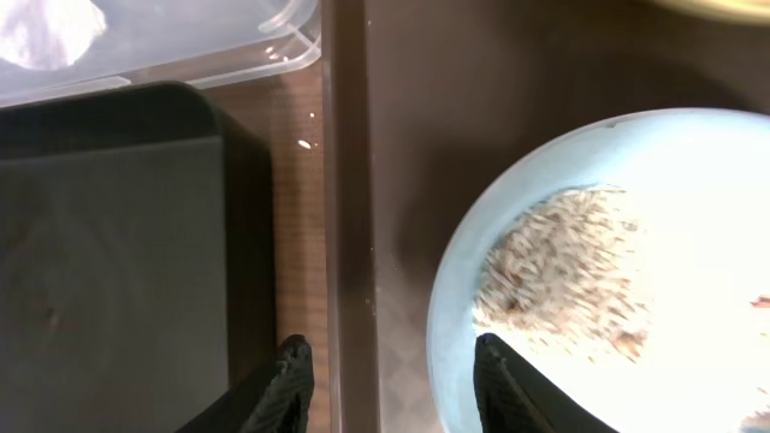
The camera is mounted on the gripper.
sideways move needed to align with the light blue bowl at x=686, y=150? (Unit: inches) Use a full sentence.
The left/right gap between the gripper fingers and the light blue bowl measures 3.3 inches to the right.
If the end effector travels 0.8 inches straight along where it's pointed, does it stop short of the light blue bowl? True or false?
true
